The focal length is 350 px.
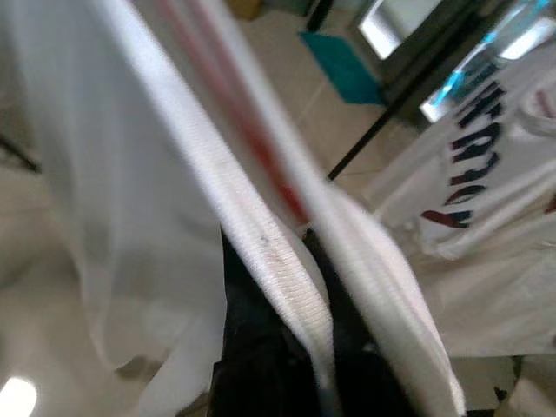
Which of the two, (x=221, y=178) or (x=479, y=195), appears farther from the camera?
(x=479, y=195)

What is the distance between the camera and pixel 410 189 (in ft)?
2.63

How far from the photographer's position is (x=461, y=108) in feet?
2.50

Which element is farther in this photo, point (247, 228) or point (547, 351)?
point (547, 351)

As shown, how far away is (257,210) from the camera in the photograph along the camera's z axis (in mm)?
67

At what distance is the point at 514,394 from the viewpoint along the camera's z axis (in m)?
0.65

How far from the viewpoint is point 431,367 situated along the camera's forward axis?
0.215ft

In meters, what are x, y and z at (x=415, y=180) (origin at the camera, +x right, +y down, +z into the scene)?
(0.313, -0.056, 0.794)

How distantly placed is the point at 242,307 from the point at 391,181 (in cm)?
89.4

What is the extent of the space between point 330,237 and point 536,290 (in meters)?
0.72

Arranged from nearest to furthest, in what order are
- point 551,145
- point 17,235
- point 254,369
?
1. point 254,369
2. point 551,145
3. point 17,235

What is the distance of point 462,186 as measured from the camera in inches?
25.78

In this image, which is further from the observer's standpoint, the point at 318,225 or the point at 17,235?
the point at 17,235

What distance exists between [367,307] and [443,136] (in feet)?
2.66

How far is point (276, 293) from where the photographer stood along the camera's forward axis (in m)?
0.06

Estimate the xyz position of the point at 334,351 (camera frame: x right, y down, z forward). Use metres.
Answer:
(0.010, 0.027, 0.065)

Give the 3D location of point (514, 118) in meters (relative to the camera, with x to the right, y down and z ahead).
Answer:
(0.418, -0.152, 0.615)

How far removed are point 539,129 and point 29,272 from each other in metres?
1.09

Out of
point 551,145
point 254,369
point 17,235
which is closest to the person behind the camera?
point 254,369

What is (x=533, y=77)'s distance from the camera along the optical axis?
2.038 feet

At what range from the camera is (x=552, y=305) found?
585 millimetres

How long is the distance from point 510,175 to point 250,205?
0.63 m
